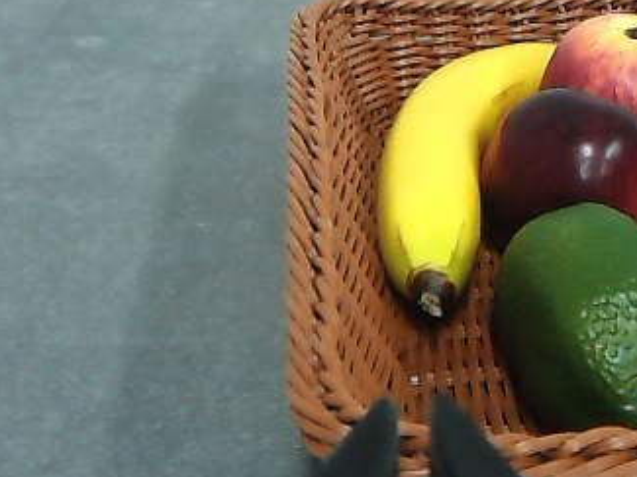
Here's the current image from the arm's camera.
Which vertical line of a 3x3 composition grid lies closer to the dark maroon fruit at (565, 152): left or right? right
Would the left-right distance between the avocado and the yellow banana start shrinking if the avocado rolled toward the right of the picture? no
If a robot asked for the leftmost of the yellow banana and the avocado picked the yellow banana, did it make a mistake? no
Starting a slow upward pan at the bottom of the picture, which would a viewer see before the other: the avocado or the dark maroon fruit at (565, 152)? the avocado
